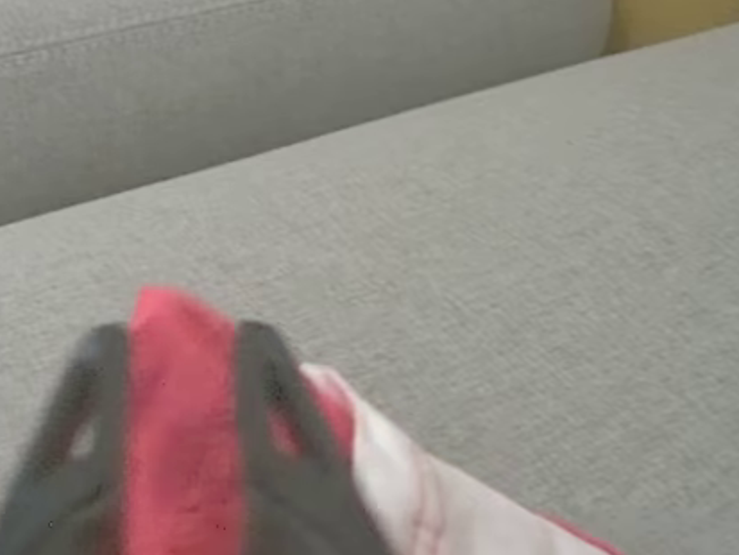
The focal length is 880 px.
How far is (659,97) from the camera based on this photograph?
0.40 m

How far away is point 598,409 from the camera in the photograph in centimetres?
26.0

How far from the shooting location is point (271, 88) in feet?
1.59

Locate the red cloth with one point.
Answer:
(186,489)

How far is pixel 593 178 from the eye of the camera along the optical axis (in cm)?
34.2

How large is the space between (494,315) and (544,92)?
15.4 cm

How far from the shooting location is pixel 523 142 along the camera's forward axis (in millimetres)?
358

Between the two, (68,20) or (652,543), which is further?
(68,20)

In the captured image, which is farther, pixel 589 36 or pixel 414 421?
pixel 589 36

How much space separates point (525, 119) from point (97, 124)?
0.21 metres

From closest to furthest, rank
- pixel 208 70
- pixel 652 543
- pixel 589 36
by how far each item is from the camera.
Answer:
1. pixel 652 543
2. pixel 208 70
3. pixel 589 36

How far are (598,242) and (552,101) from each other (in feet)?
0.32

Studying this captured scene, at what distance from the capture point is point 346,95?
0.52 meters

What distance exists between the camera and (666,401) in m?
0.27

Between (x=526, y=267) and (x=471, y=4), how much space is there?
0.30 meters

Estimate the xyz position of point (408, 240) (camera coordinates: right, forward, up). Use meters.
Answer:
(0.012, 0.300, 0.012)

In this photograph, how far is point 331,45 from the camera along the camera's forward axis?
19.67 inches

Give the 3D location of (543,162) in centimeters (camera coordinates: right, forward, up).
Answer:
(6.3, 34.8, 4.4)
